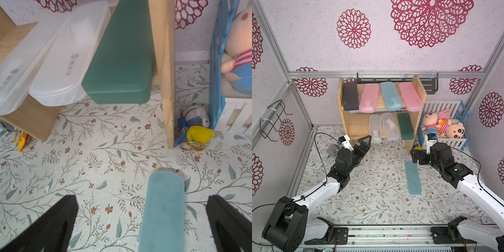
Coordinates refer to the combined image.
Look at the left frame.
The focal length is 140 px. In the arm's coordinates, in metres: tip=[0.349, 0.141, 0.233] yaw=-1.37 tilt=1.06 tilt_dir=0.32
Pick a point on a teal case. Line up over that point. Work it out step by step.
Teal case: pixel (162, 213)
Going straight down, the gripper lands at: (165, 217)
Gap right in the image ≈ -0.006 m
Gap up in the image ≈ 0.004 m
Image right, in the arm's axes = (cos(yaw), sin(yaw)) = (cos(-1.37), sin(-1.37)) = (0.199, -0.980)
Image up, in the arm's axes = (-sin(yaw), cos(yaw)) = (0.980, 0.199)
Move = gap right · image right + gap up · image up = -0.006 · (0.199, -0.980) + 0.004 · (0.980, 0.199) = (0.003, 0.007) m
Goal = tip + move = (0.349, 0.141) + (0.003, 0.007) = (0.352, 0.148) m
Distance to move = √(0.003² + 0.007²) = 0.008 m
Lined up before moving (within 0.02 m)? 0.008 < 0.02, so yes
